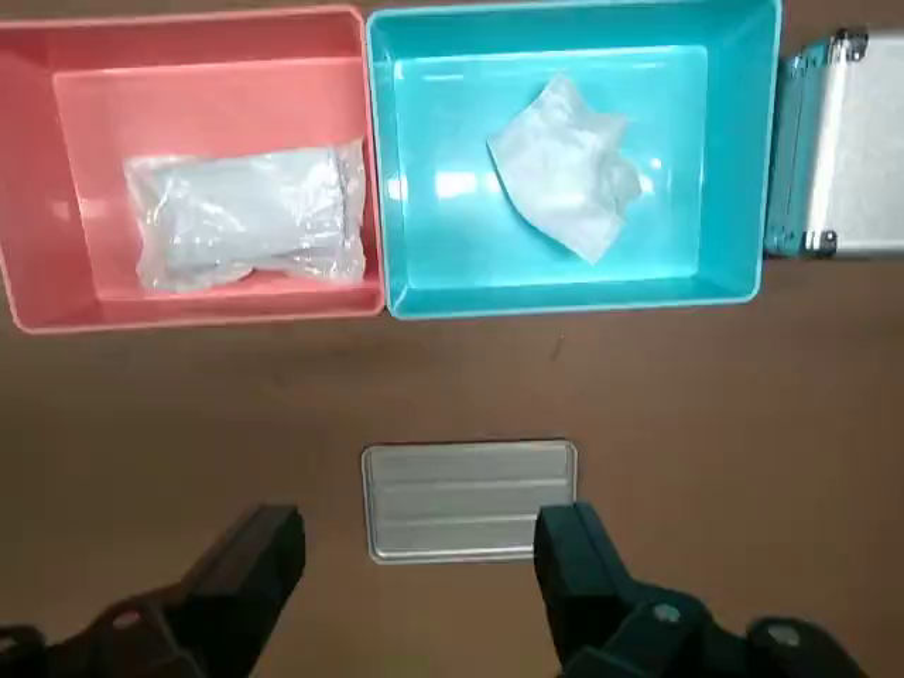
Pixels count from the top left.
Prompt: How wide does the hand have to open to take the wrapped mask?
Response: 11.0 centimeters

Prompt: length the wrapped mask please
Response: 23.3 centimeters

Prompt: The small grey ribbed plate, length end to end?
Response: 24.0 centimeters

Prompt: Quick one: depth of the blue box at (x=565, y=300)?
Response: 51.0 centimeters

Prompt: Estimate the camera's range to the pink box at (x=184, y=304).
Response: 54.6 centimeters

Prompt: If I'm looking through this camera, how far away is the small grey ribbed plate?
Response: 61.6 centimeters

